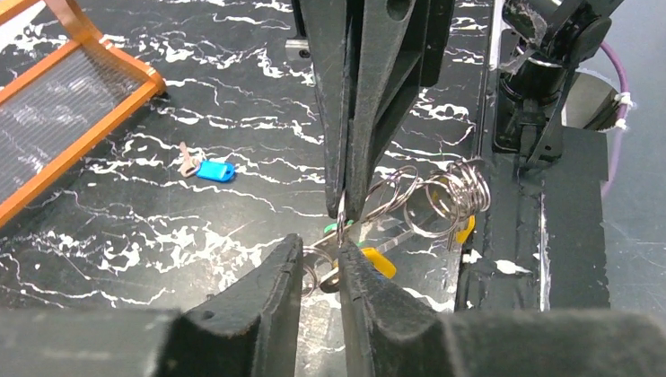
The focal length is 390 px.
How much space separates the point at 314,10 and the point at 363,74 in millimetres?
29

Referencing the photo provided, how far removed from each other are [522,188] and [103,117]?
19.97 inches

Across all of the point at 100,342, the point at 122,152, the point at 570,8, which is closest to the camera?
the point at 100,342

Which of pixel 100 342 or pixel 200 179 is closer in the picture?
pixel 100 342

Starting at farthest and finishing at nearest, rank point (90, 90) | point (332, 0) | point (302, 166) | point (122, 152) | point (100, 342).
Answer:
point (90, 90) > point (122, 152) > point (302, 166) > point (332, 0) > point (100, 342)

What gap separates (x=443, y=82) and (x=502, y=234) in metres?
0.21

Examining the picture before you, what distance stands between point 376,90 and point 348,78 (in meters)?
0.01

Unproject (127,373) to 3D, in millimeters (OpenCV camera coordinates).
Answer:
(-16, 15, 29)

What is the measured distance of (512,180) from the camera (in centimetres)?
40.8

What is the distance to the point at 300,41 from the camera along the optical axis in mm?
198

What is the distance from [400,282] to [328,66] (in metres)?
0.26

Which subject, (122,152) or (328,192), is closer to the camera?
(328,192)

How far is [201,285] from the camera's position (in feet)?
1.21

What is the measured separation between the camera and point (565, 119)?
0.45 m

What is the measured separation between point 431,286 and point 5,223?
46.3 cm

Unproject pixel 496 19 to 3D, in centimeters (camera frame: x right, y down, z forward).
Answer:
(22.5, -23.2, 53.8)

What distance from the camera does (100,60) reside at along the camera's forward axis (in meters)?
0.53

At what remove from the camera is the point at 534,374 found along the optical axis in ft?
0.10

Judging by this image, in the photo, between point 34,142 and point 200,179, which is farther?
point 34,142

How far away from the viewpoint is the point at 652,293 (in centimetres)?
33.8

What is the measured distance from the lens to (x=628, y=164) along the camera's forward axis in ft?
1.34

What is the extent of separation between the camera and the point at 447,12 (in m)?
0.16

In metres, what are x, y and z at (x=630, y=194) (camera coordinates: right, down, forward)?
(0.297, 0.006, 0.389)
